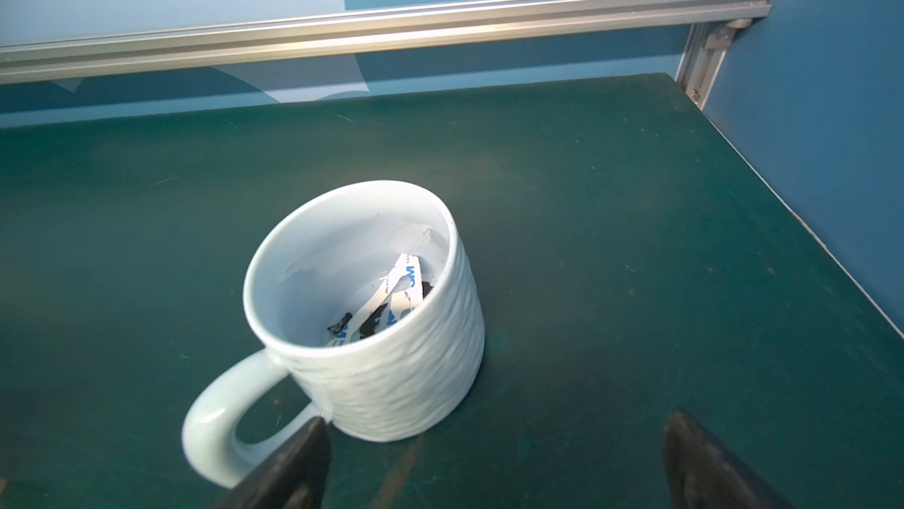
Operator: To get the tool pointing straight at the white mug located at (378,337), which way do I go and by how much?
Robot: The alignment correction needed for the white mug located at (378,337) in the gripper's own frame is 1.5 inches to the left and 0.1 inches up.
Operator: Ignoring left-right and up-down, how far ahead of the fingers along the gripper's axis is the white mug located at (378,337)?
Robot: Looking down the gripper's axis, the fingertips are behind the white mug located at (378,337) by 1.3 inches.
